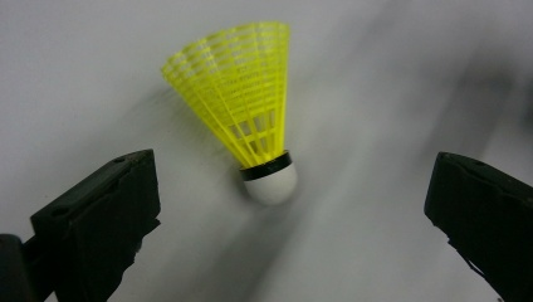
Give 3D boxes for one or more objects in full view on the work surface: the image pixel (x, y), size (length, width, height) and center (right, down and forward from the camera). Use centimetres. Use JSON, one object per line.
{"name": "yellow shuttlecock", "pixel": [234, 79], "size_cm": [6.9, 5.2, 5.9], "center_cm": [-1.4, -0.8, 12.8]}

